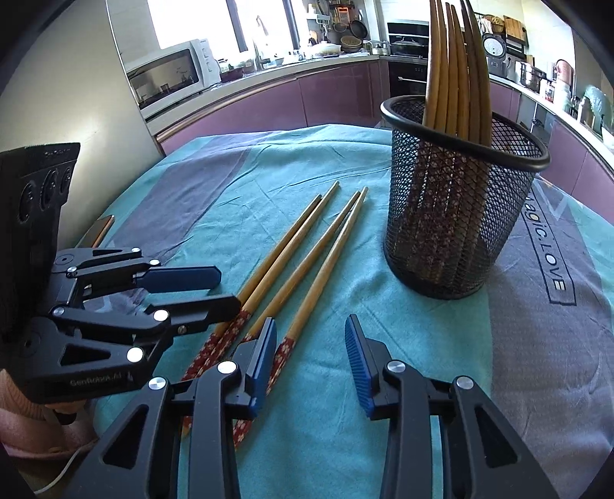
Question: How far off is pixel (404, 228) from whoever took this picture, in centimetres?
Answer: Approx. 12.1 centimetres.

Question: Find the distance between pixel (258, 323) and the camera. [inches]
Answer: Approx. 5.2 inches.

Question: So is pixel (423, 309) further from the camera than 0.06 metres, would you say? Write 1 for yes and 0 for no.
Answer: 1

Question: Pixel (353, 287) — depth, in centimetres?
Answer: Approx. 14.3 centimetres.

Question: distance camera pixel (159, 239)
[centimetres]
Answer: Approx. 21.2 centimetres.

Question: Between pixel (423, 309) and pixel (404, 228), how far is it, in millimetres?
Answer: Approx. 48 millimetres.

